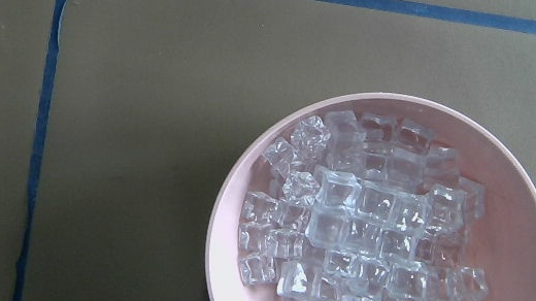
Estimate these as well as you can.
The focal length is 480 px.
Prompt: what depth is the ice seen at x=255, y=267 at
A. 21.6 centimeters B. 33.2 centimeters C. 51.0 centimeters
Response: B. 33.2 centimeters

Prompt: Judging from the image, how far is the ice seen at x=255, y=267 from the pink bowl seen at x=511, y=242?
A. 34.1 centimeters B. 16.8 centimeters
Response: B. 16.8 centimeters

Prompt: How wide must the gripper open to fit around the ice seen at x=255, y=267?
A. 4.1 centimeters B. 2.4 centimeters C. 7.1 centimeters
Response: B. 2.4 centimeters

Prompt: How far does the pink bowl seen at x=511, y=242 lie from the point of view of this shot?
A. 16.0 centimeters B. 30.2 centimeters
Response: B. 30.2 centimeters

